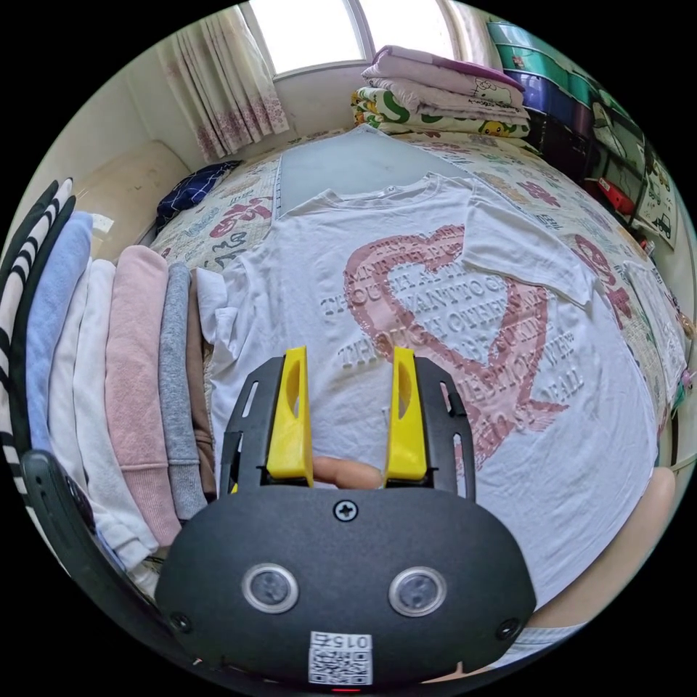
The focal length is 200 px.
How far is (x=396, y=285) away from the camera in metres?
0.46

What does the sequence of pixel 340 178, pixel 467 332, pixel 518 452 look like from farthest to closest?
pixel 340 178 > pixel 467 332 > pixel 518 452

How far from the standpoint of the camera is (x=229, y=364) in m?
0.46

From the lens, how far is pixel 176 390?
0.36 metres

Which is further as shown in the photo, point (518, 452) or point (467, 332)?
point (467, 332)

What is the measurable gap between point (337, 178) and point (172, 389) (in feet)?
3.79

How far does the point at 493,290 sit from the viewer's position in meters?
0.41

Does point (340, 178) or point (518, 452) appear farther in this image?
point (340, 178)

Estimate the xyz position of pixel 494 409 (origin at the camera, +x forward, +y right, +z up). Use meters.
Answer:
(0.314, 0.272, -0.096)

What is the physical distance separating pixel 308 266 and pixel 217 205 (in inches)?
52.54

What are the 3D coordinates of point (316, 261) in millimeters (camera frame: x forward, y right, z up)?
(533, -92, 276)

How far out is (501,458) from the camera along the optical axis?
278mm

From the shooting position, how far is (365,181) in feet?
2.44

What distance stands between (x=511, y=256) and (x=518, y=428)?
0.48 m

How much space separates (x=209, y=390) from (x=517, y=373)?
0.73m

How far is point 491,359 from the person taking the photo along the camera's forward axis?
35.2 centimetres

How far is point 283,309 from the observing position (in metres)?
0.49

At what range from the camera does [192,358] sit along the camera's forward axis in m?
0.47

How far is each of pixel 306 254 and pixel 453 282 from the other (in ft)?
1.38

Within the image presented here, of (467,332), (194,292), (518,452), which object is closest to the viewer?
(518,452)

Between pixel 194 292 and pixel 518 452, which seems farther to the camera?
pixel 194 292

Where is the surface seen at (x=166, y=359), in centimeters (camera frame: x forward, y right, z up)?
(36.4, -43.1, -0.2)

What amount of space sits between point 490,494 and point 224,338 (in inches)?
26.38
